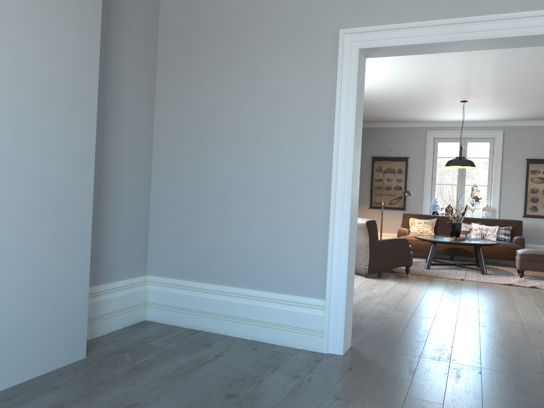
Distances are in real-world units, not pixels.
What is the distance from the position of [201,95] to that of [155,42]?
63cm

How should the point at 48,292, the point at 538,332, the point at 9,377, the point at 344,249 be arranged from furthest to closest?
1. the point at 538,332
2. the point at 344,249
3. the point at 48,292
4. the point at 9,377

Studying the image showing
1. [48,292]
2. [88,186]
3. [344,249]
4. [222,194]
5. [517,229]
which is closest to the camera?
[48,292]

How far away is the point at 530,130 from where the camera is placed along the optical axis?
9.12m

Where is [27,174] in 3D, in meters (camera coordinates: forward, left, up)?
(2.46, 1.27, 0.14)

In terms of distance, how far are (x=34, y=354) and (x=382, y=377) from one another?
198cm

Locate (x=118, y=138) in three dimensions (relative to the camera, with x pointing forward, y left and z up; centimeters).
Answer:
(347, 113, 46)

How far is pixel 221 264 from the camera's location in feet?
11.7

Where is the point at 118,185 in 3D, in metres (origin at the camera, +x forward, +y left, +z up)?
(3.49, 1.14, 0.12)

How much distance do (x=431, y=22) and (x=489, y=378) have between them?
2233mm

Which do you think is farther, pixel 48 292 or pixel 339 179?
pixel 339 179

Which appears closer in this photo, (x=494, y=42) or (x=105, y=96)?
(x=494, y=42)

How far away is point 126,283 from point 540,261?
232 inches

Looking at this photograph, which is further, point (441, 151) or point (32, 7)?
point (441, 151)

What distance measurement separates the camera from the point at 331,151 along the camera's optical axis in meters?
3.24

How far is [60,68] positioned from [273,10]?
5.16 feet

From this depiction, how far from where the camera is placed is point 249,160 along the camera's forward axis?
137 inches

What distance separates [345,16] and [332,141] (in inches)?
33.4

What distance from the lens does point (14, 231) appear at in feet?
7.89

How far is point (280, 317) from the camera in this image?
3.33 m

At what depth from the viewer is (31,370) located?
254cm

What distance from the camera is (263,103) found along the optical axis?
345cm

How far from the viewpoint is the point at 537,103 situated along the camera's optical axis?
297 inches
